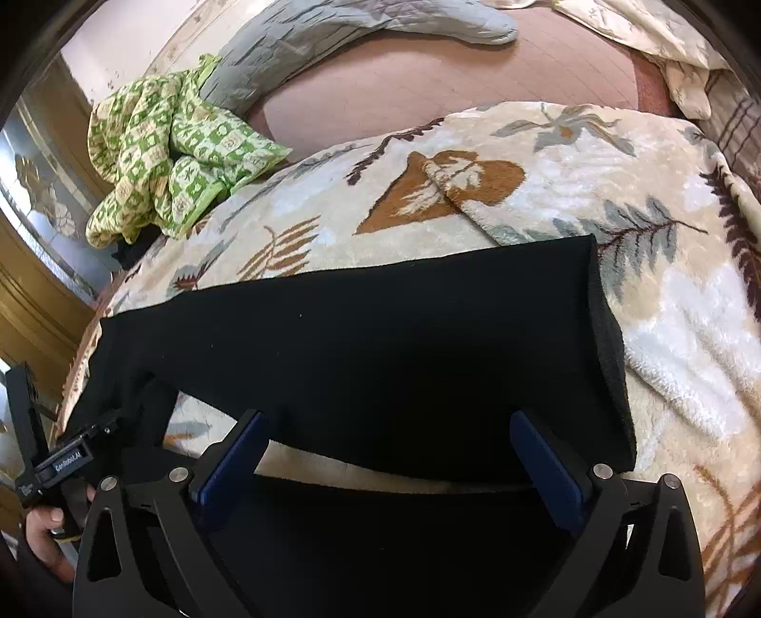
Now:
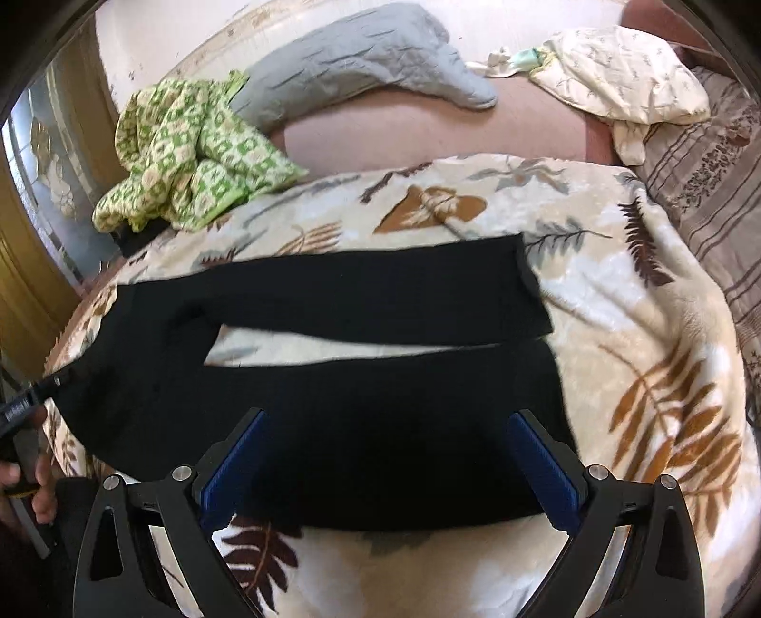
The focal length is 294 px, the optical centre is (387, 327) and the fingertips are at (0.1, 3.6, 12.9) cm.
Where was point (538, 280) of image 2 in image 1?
[619, 325]
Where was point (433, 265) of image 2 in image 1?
[446, 300]
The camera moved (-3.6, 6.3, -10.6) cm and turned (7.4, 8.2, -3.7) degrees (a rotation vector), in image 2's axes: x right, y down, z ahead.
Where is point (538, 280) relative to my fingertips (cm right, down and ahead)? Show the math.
Same point in image 1: (619, 325)
Lens distortion: too large to triangulate
Estimated depth: about 22.3 cm
Right of the camera: about 12.7 cm
Down from the camera: about -4.0 cm
Offset = (right, down, depth) - fingertips = (12.7, -4.0, 22.3) - (0.1, 3.6, 12.9) = (12.6, -7.6, 9.4) cm
If I closed now, would that point be between the fingertips? no
